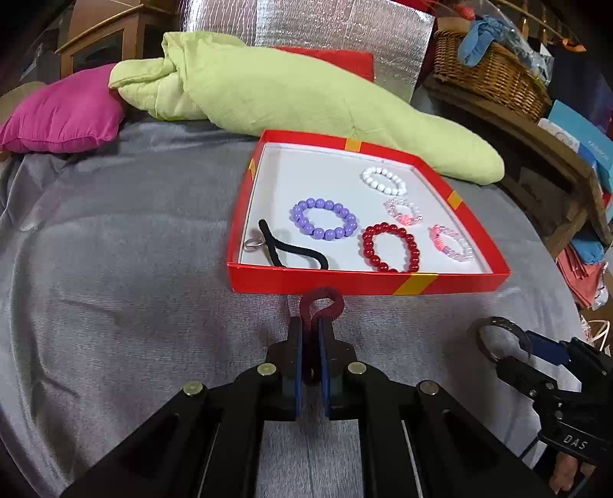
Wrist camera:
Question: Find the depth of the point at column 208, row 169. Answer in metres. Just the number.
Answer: 0.273

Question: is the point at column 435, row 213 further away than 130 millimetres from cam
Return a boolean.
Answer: true

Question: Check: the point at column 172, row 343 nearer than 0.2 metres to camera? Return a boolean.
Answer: true

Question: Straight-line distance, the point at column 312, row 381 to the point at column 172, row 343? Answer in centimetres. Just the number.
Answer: 9.0

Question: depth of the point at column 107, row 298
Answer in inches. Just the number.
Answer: 5.2

